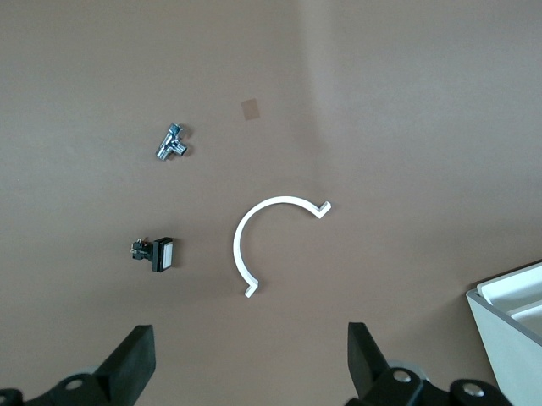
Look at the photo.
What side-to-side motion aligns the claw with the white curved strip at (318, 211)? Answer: right 0.080 m
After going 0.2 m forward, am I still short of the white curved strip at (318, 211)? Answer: yes
